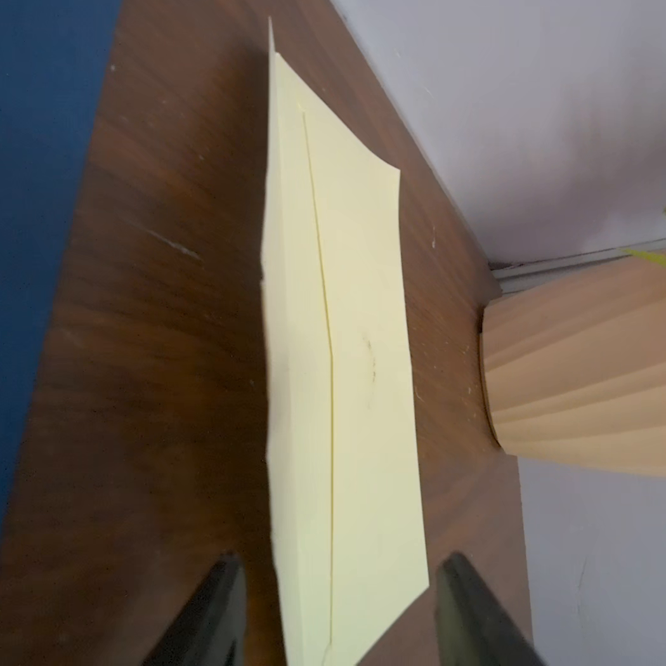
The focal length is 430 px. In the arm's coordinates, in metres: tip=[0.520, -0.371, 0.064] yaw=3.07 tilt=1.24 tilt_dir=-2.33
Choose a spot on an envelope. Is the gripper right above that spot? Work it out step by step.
Envelope: at (343, 432)
Where the gripper would land: (217, 550)
Offset right in the picture: about 0.062 m
Offset up in the picture: about 0.034 m
Picture right, in the arm's axes = (cos(yaw), sin(yaw)) = (cos(3.07), sin(3.07)) = (-0.997, 0.072)
Picture up, in the arm's axes = (-sin(yaw), cos(yaw)) = (-0.072, -0.997)
Move = offset right * picture right + offset up * picture up = 0.062 * (-0.997, 0.072) + 0.034 * (-0.072, -0.997) = (-0.064, -0.029) m
Goal = tip + move = (0.520, -0.371) + (-0.064, -0.029) = (0.456, -0.400) m
Length of the move = sqrt((-0.064)^2 + (-0.029)^2) = 0.070 m
Lined up (within 0.02 m)? 0.070 >= 0.02, so no
